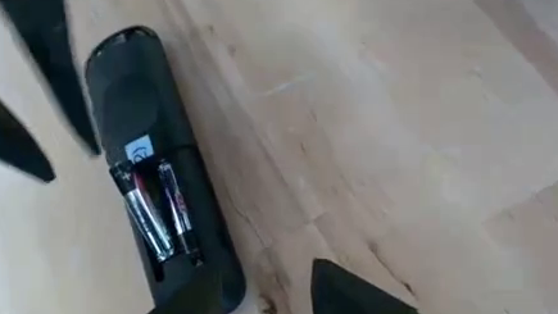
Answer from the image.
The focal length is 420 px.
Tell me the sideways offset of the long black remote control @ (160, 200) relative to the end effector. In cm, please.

Left: 4.0 cm.

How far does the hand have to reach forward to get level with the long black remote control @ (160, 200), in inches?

2.4 in.

